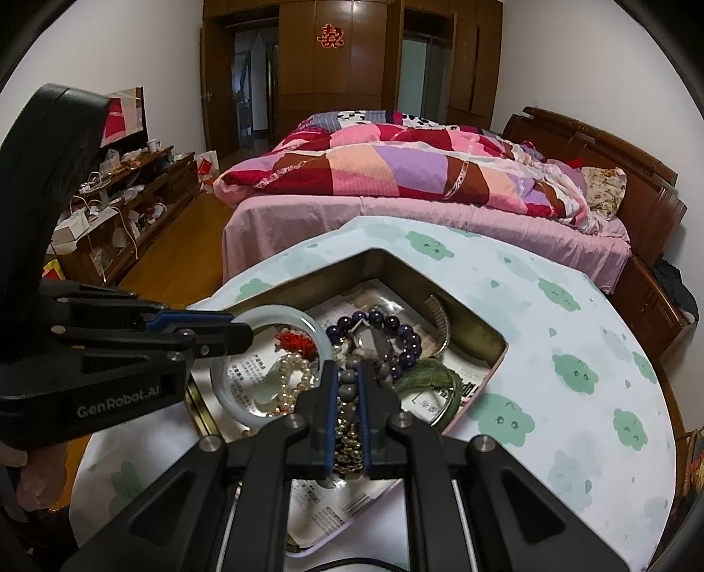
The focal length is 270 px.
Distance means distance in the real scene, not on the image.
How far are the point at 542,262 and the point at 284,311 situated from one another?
37.3 cm

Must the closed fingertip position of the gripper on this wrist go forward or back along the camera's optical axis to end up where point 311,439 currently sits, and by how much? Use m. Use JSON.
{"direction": "back", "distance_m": 0.055}

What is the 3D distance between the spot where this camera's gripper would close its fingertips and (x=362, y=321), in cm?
8.7

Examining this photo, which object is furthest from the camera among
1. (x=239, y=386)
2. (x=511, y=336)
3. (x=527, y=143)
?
(x=527, y=143)

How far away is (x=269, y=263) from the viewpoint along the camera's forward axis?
28.8cm

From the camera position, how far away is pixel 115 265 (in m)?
1.096

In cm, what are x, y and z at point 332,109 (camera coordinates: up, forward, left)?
(220.1, 253.5, 12.3)

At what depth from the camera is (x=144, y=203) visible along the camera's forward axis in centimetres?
134.2

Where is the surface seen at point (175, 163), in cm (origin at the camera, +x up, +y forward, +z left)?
(101.8, 151.8, 123.9)

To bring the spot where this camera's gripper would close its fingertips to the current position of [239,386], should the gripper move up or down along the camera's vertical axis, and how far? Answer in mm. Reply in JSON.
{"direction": "down", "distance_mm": 24}

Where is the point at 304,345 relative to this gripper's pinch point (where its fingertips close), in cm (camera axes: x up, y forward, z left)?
(0.3, 6.8, 3.0)

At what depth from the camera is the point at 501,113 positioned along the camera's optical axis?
225.8 centimetres

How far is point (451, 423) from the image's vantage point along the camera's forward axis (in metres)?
0.127

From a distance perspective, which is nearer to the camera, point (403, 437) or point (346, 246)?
point (403, 437)

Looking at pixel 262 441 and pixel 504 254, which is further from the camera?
pixel 504 254

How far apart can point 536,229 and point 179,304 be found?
1521 mm

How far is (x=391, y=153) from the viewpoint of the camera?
794 mm

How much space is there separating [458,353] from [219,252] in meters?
1.429

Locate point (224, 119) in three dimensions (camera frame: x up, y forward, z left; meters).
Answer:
(2.424, 2.748, 1.590)

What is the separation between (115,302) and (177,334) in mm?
48

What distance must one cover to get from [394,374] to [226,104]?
4012mm

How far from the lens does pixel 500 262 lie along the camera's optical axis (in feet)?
1.015

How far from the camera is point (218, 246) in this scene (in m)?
1.404

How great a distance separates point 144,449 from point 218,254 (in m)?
1.379

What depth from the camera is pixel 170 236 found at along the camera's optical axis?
4.884 ft

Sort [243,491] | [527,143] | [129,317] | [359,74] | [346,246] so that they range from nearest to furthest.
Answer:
[243,491] < [129,317] < [346,246] < [527,143] < [359,74]

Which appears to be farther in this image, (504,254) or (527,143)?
(527,143)
